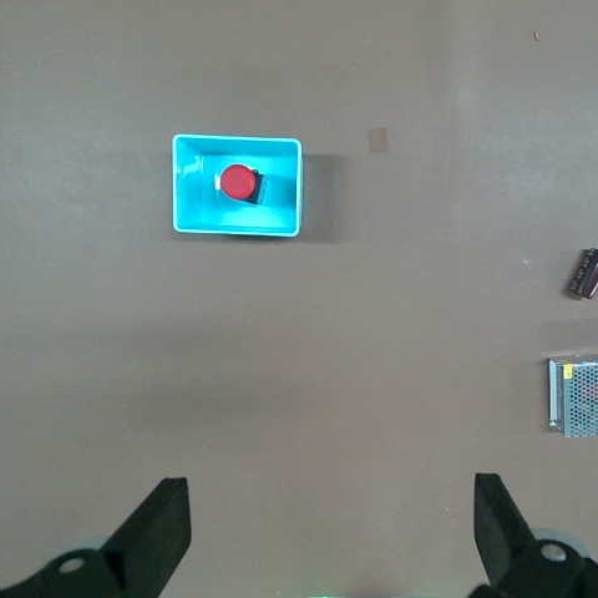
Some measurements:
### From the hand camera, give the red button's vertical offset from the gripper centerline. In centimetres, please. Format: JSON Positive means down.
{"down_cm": -16.6}

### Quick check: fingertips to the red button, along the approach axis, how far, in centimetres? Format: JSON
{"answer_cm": 38.1}

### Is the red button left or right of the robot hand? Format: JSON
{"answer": "left"}

